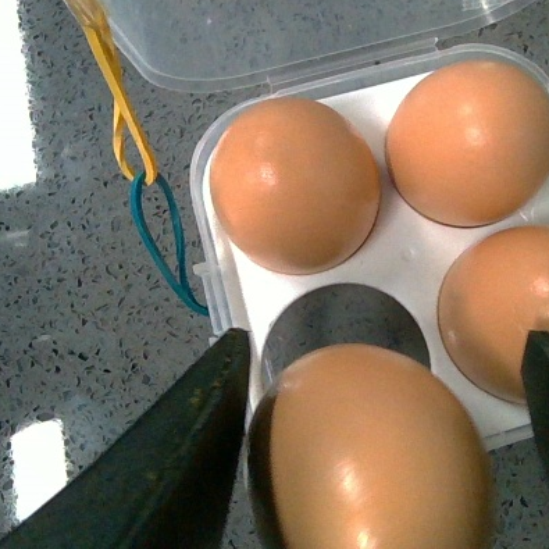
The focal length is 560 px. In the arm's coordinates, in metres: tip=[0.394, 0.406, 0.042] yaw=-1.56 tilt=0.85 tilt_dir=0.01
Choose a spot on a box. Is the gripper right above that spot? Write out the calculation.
Box: at (409, 255)
Going straight down, the gripper lands at: (376, 346)
Error right in the image ≈ 0.011 m
Error up in the image ≈ 0.027 m
Image right, in the arm's axes = (cos(yaw), sin(yaw)) = (cos(-1.56), sin(-1.56)) = (0.011, -1.000)
Image up, in the arm's axes = (-sin(yaw), cos(yaw)) = (1.000, 0.011)
Move = error right × image right + error up × image up = 0.011 × (0.011, -1.000) + 0.027 × (1.000, 0.011) = (0.027, -0.011) m
New position = tip + move = (0.394, 0.406) + (0.027, -0.011) = (0.421, 0.395) m
Distance to move = √(0.027² + (-0.011)²) = 0.029 m
Lined up (within 0.02 m)? 0.029 ≥ 0.02, so no
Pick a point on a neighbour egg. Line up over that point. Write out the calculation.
Neighbour egg: at (539, 312)
Going straight down, the gripper lands at: (376, 346)
Error right in the image ≈ 0.034 m
Error up in the image ≈ 0.009 m
Image right, in the arm's axes = (cos(yaw), sin(yaw)) = (cos(-1.56), sin(-1.56)) = (0.011, -1.000)
Image up, in the arm's axes = (-sin(yaw), cos(yaw)) = (1.000, 0.011)
Move = error right × image right + error up × image up = 0.034 × (0.011, -1.000) + 0.009 × (1.000, 0.011) = (0.009, -0.034) m
New position = tip + move = (0.394, 0.406) + (0.009, -0.034) = (0.403, 0.372) m
Distance to move = √(0.009² + (-0.034)²) = 0.035 m
Lined up before the move (within 0.02 m)? 0.035 ≥ 0.02, so no
